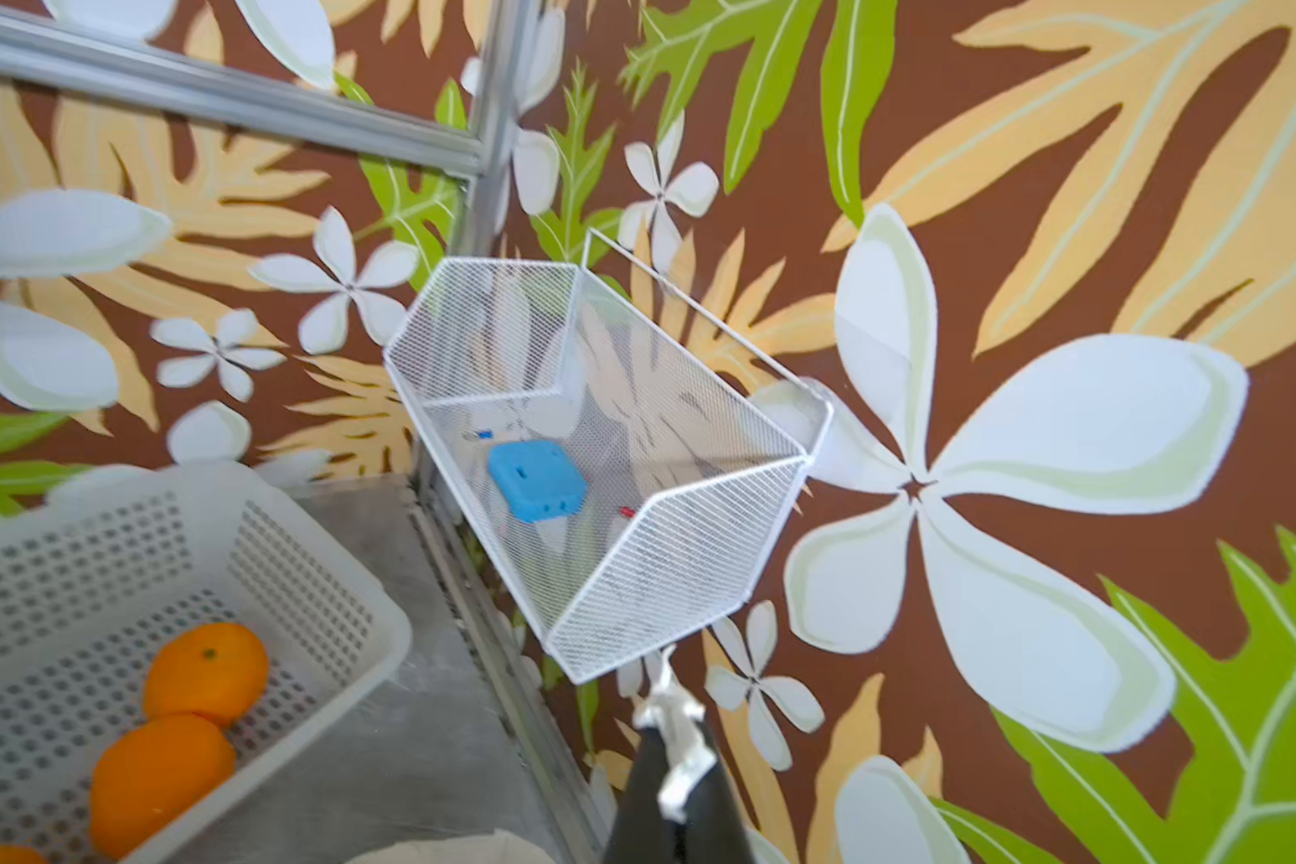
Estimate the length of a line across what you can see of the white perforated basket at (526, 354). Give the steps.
Actual size ≈ 28.8 cm
Edge pixels: (528, 261), (735, 609)
Size in the image = √((735 − 528)² + (609 − 261)²) = 405 px
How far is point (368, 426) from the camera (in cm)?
67.3
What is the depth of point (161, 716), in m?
0.392
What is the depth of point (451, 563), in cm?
66.1
